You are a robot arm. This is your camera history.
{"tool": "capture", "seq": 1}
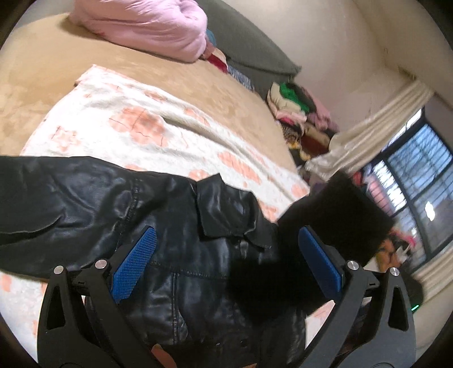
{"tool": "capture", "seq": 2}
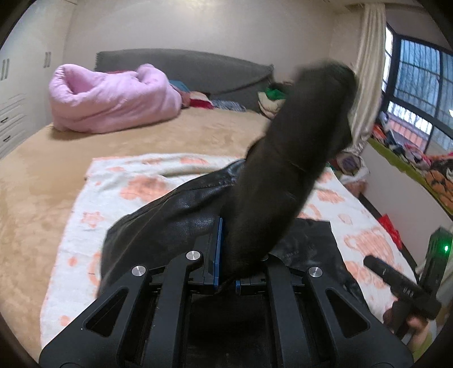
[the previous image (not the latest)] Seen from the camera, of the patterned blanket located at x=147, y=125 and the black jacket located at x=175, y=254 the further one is the patterned blanket.
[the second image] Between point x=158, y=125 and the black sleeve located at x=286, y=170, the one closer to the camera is the black sleeve located at x=286, y=170.
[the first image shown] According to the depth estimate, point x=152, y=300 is 16.8 cm from the camera.
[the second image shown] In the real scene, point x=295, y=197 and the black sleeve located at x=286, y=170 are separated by 1.2 cm, point to point.
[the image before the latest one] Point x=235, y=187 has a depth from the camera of 46.8 cm.
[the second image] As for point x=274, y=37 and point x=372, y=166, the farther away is point x=274, y=37.
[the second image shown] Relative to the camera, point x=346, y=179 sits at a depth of 135.5 cm.
